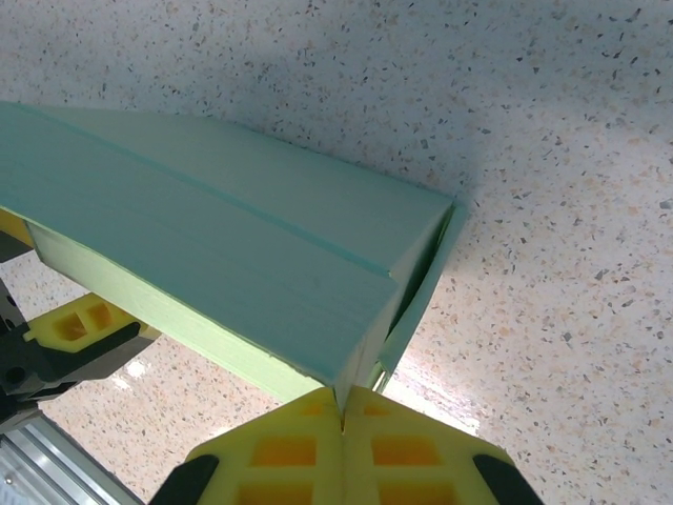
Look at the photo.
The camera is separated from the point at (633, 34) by 6.3 inches.
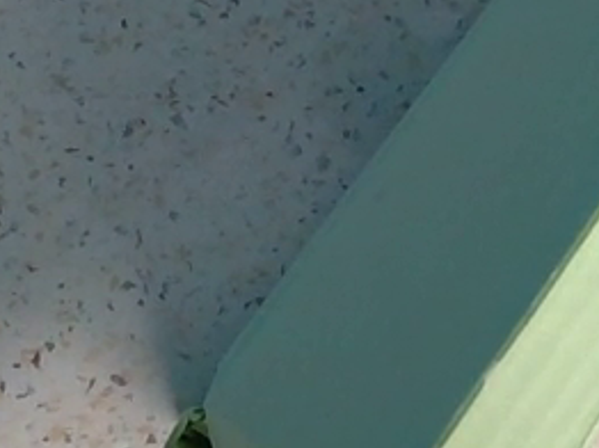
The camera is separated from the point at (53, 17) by 8.3 inches.
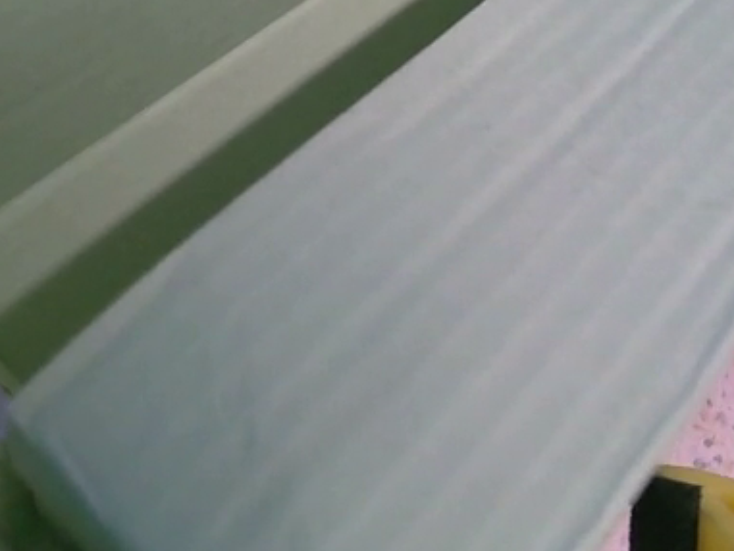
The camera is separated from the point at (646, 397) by 2.5 inches.
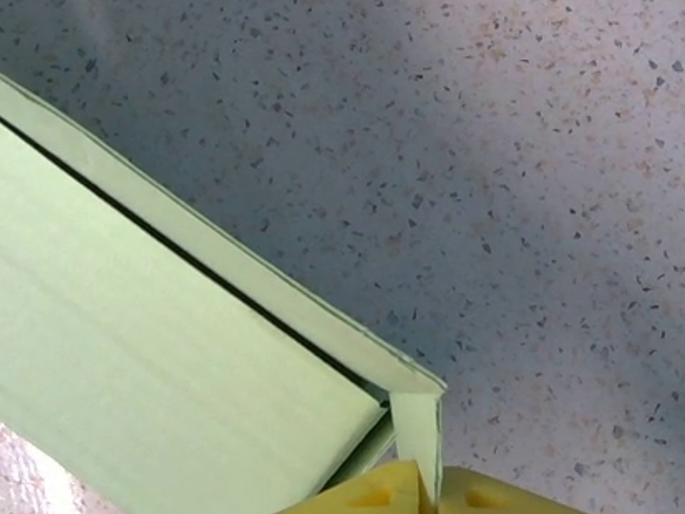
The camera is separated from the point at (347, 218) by 8.7 inches.
